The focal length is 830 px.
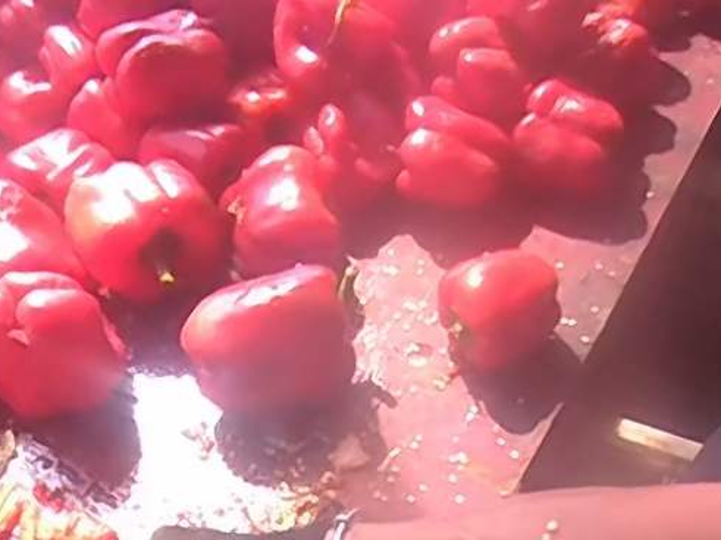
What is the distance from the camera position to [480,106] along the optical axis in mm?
680

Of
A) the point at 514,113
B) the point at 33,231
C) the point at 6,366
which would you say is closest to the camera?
the point at 6,366

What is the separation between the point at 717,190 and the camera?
31.64 inches

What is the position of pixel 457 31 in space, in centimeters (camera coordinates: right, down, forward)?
(7.8, -19.3, 67.5)

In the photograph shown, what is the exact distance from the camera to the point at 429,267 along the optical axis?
0.632 meters

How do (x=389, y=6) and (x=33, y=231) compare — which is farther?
(x=389, y=6)

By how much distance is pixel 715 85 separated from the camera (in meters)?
0.792

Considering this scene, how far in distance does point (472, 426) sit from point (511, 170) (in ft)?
0.685

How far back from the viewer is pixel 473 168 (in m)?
0.634

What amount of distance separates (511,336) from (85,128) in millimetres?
395

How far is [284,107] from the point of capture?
67.7cm

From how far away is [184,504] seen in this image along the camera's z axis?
1.642 feet

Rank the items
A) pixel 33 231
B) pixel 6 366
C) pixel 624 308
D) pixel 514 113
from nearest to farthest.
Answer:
pixel 6 366 → pixel 33 231 → pixel 514 113 → pixel 624 308

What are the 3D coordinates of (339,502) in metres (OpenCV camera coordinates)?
(-0.012, 0.139, 0.496)

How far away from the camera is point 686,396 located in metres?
0.850

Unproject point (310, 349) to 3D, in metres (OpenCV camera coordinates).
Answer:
(-0.031, 0.049, 0.515)

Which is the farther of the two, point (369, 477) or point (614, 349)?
point (614, 349)

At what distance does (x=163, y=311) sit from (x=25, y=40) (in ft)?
1.085

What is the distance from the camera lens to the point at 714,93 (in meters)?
0.786

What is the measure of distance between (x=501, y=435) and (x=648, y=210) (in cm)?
24.4

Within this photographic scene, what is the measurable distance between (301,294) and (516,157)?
227 millimetres

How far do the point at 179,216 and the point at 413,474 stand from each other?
235mm

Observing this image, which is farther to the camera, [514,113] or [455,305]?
[514,113]
